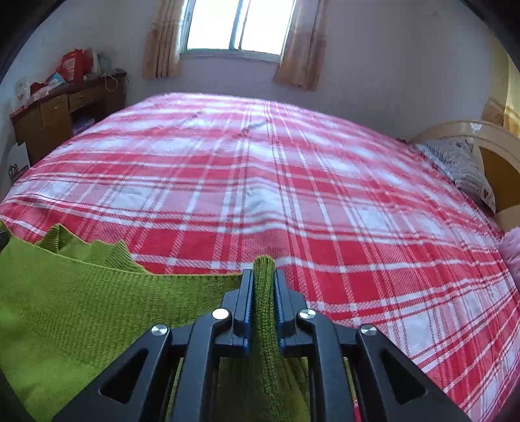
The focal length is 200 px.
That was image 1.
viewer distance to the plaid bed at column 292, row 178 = 29.3 cm
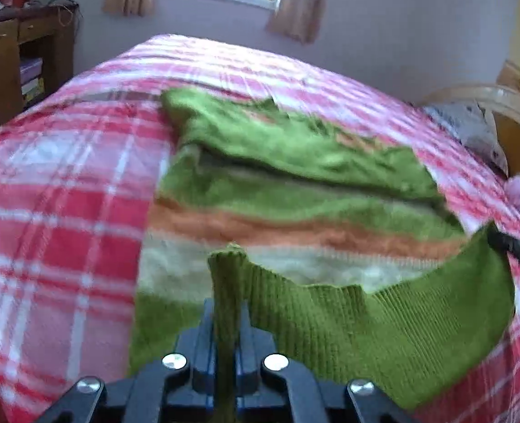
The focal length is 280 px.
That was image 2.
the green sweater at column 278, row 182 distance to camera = 27.0 cm
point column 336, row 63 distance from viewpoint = 207.3 cm
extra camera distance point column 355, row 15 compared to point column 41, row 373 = 170.0 cm
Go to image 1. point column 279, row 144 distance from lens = 39.9 cm
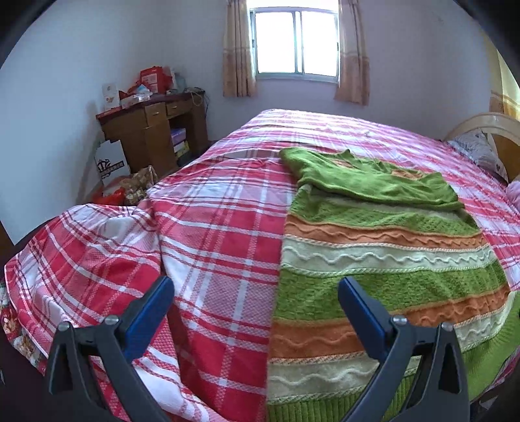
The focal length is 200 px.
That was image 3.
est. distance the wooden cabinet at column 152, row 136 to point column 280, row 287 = 163.0 cm
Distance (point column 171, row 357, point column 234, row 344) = 5.6 cm
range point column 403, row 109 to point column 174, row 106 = 250.3 cm
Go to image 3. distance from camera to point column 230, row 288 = 18.7 cm
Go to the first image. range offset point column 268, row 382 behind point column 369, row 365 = 3.9 cm
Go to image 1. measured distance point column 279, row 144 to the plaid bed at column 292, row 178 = 14.6 cm
